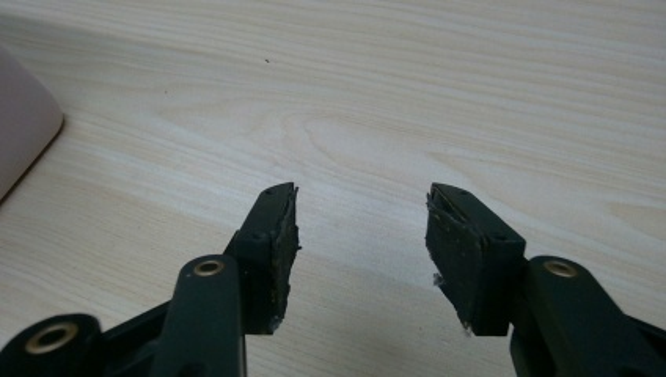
Let me know the depth of the spot at (55,179). Measure in cm.

Roughly 18 centimeters from the viewpoint.

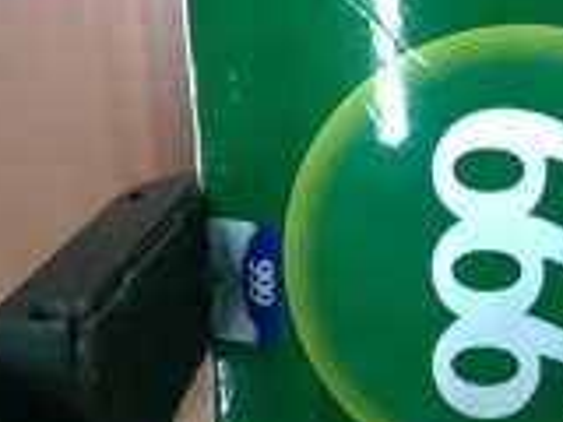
Let me know the depth of the spot at (8,114). Measure in cm.

Roughly 21 centimeters from the viewpoint.

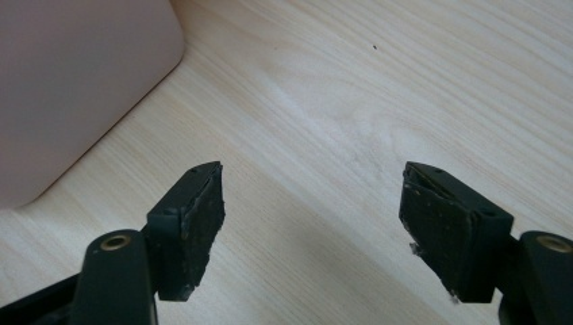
Let me know the depth of the spot at (277,294). Measure in cm.

Roughly 15 centimeters from the viewpoint.

